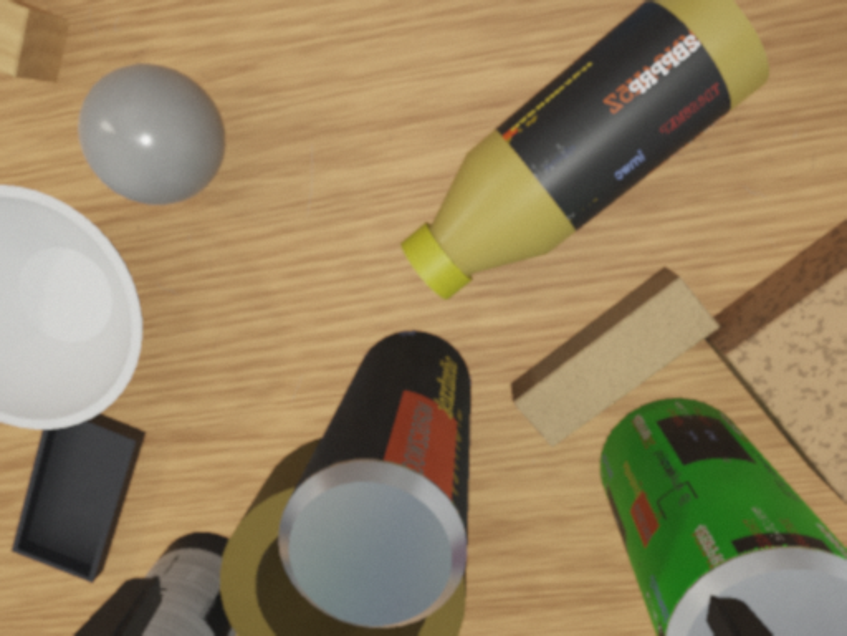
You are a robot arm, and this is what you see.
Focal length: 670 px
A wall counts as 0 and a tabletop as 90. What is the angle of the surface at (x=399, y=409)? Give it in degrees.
0
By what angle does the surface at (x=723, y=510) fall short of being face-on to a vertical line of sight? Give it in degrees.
90
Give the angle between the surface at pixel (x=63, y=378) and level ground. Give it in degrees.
48
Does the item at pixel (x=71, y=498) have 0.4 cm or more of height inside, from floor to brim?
Yes
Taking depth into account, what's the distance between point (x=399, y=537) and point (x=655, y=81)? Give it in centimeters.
16.7
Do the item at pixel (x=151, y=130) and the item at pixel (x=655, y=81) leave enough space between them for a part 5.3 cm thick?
Yes
